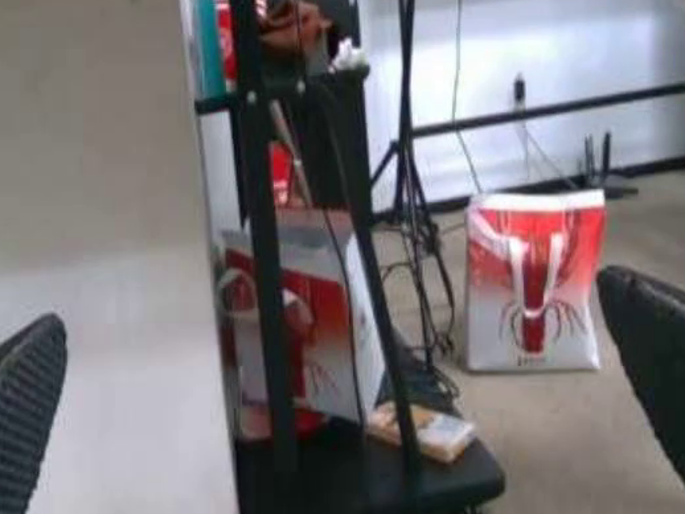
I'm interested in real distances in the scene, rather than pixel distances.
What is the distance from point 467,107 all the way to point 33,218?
2.54 m

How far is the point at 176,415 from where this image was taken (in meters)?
0.85

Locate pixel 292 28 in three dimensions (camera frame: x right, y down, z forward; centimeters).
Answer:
(-7.2, -25.2, 94.8)

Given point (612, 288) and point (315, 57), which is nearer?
point (612, 288)

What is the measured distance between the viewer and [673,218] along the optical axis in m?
2.59

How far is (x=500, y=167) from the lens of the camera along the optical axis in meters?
3.13

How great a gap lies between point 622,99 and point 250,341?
7.823ft

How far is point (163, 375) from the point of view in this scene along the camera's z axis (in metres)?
0.84

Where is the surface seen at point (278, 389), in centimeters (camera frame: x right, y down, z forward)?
(-9.9, 15.6, 100.2)

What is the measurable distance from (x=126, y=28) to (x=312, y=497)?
61.0 centimetres

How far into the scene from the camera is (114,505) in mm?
858

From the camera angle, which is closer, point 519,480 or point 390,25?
point 519,480

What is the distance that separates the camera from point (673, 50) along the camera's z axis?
3201 mm

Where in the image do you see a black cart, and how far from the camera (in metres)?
[327, 434], 1.199 metres

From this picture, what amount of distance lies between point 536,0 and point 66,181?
2.71 meters

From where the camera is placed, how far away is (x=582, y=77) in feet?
10.31

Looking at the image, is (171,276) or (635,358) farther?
(171,276)

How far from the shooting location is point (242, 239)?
1.11 meters
